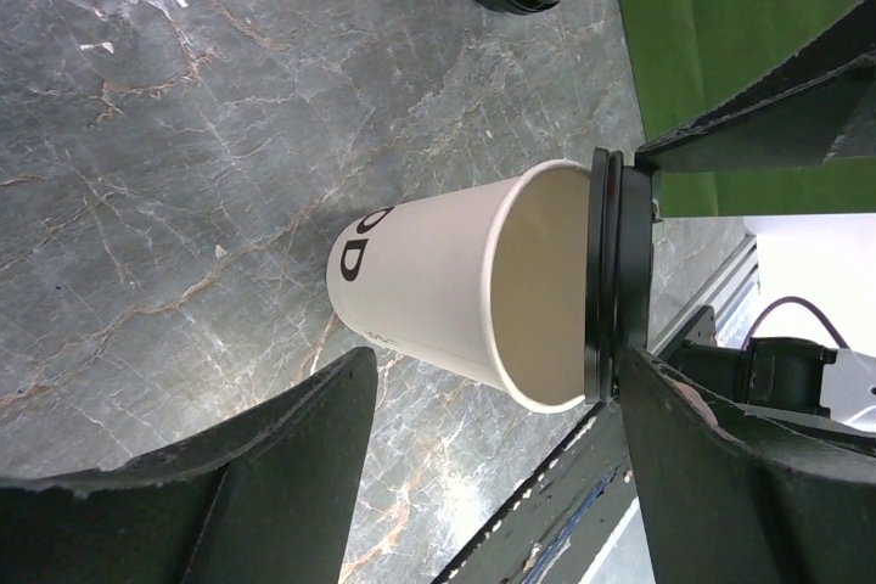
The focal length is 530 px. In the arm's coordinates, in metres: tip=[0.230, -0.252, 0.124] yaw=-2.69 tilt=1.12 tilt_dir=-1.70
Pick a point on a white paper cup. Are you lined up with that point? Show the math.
White paper cup: pixel (456, 273)
Going straight down, the gripper lands at: (294, 333)
Gap right in the image ~ 0.002 m
Gap up in the image ~ 0.025 m
Image right, in the arm's axes = (cos(yaw), sin(yaw)) = (cos(-2.69), sin(-2.69)) = (-0.900, -0.436)
Image up, in the arm's axes = (-sin(yaw), cos(yaw)) = (0.436, -0.900)
Move = gap right * image right + gap up * image up = 0.002 * (-0.900, -0.436) + 0.025 * (0.436, -0.900) = (0.009, -0.023) m
Target = tip + move = (0.230, -0.252) + (0.009, -0.023) = (0.239, -0.275) m
Length of the move = sqrt(0.009**2 + (-0.023)**2) = 0.025 m
Lined up (within 0.02 m)? 0.025 >= 0.02, so no
